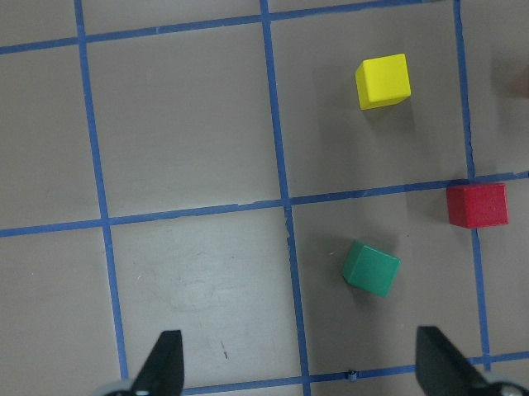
How far should the end effector advance along its axis to be level with the red block at 476,205 (cm)? Tell me briefly. The red block at 476,205 is 29.2 cm ahead.
Does aligning the hand with the red block at 476,205 involve moving right? yes
Up or down, in the image from the gripper's camera, to point the fingers at the red block at 476,205? Tell me briefly. Camera frame says up.
